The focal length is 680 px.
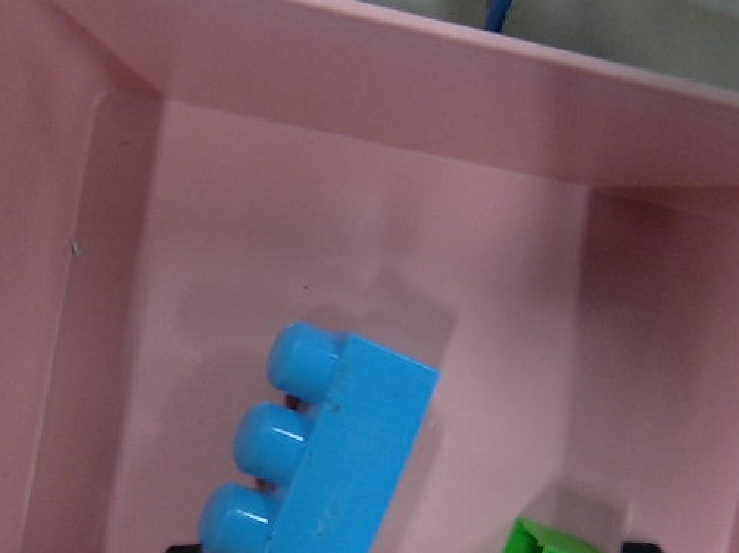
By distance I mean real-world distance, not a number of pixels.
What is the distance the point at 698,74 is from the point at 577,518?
0.20 m

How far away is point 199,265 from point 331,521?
0.375 feet

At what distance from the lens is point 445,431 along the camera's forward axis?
0.954 feet

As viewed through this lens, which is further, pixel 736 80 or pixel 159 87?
pixel 736 80

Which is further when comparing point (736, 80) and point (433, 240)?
point (736, 80)

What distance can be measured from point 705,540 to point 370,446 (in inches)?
6.77

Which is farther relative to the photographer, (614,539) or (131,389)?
(614,539)

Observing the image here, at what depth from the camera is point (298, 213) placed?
0.28 metres

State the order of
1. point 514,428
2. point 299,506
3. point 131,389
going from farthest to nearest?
point 514,428, point 131,389, point 299,506

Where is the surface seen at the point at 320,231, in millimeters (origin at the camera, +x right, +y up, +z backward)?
(-21, 19, -285)

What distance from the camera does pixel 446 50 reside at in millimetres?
197

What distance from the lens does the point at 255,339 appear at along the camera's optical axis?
0.28 m

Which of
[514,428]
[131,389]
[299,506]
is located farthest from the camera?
[514,428]

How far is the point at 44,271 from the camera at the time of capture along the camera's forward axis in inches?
9.83

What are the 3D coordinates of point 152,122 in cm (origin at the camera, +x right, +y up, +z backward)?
(-8.7, 6.2, -27.7)

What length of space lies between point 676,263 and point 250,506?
21.0 centimetres

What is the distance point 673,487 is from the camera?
0.30 m

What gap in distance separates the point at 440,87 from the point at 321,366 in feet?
0.35

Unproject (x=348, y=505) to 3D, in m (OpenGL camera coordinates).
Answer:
(-0.008, -0.085, -0.249)

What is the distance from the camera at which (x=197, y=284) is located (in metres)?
0.28

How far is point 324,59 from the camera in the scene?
21.7 cm

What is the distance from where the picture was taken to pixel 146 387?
0.28 m

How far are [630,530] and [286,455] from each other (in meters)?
0.16
